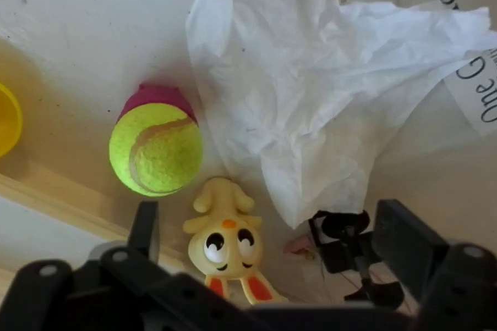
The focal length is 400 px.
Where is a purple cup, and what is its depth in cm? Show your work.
Location: (157, 94)
Edge pixels: (126, 102), (188, 101)
Apparent size = sqrt((188 - 126)^2 + (102 - 101)^2) = 62 px
Physical size ≈ 4.4 cm
Depth = focal length * physical size / apparent size = 400 * 4.4 / 62 = 28.4 cm
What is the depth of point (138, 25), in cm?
26.7
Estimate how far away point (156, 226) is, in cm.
14.1
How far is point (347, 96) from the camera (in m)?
0.288
